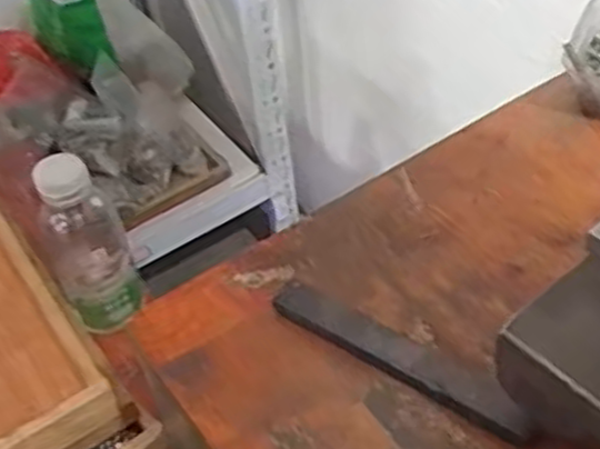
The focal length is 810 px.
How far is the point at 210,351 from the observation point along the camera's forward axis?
434 millimetres

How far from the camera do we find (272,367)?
42.4 centimetres

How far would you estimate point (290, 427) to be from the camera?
40.0 centimetres

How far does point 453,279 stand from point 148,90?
97.2cm

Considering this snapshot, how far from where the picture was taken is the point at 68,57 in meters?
1.294

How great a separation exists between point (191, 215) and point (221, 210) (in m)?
0.045

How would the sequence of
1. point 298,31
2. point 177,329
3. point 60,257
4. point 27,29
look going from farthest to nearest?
point 27,29 > point 298,31 > point 60,257 > point 177,329

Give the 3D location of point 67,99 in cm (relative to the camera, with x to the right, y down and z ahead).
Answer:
(-34.7, -18.7, 122.1)

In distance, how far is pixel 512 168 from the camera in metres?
0.507

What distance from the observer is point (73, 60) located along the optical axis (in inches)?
50.13

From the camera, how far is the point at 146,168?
123.5 cm

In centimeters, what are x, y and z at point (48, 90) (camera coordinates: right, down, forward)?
(-37.4, -19.9, 121.7)

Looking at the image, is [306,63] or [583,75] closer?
[583,75]

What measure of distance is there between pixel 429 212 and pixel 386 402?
0.444 feet

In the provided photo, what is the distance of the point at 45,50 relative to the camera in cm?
131.7

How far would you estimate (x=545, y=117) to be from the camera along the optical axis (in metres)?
0.545

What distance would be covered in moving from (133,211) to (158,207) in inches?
1.51

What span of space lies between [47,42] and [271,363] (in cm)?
102.4

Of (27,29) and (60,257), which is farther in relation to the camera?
(27,29)

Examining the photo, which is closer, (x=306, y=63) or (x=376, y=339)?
(x=376, y=339)

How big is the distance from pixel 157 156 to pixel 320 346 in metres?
0.858

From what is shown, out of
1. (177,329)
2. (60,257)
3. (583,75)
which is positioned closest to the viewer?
(177,329)

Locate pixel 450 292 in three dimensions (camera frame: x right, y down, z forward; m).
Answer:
(0.085, 0.038, 0.455)
